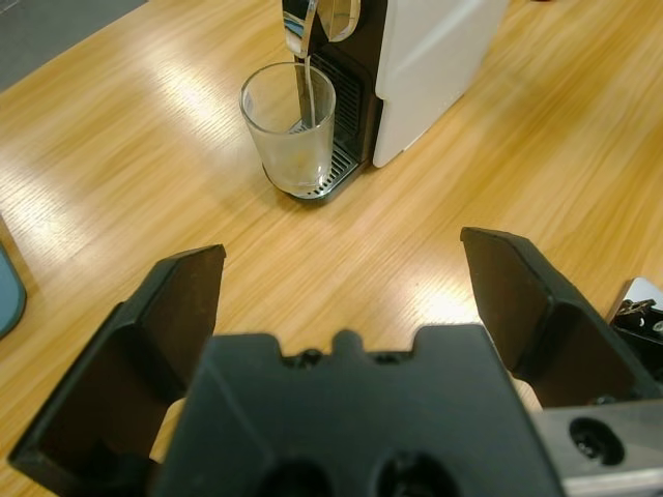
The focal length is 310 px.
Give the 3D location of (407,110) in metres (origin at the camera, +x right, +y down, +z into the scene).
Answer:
(0.064, -0.146, 0.284)

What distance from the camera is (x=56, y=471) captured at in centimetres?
5.2

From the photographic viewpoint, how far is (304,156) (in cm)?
25.5

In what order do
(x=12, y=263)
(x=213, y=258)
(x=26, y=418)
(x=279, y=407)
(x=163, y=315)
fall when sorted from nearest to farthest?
(x=279, y=407) < (x=163, y=315) < (x=213, y=258) < (x=26, y=418) < (x=12, y=263)

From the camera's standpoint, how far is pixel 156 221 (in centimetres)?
31.5

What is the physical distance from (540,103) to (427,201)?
8.48 inches

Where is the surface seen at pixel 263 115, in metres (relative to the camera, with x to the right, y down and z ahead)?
(-0.064, -0.130, 0.262)

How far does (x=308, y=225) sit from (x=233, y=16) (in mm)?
332

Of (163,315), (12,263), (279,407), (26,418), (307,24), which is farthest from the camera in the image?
(12,263)

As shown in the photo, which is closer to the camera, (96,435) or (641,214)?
(96,435)

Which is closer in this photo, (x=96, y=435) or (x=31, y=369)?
(x=96, y=435)

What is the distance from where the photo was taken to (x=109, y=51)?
0.39 meters

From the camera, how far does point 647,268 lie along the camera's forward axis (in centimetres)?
31.9

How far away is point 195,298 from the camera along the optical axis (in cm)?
10.0

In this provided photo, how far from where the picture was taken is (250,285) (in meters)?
0.30

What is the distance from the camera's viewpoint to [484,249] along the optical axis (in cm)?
10.8

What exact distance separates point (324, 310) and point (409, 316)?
0.267 ft

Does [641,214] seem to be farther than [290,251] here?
Yes

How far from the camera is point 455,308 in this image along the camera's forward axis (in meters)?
0.30

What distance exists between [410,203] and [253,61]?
273 mm

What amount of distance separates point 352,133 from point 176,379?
264 millimetres

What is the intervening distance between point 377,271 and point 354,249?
0.03 m

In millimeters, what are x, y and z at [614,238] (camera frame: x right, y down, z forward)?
(299, -32, 329)
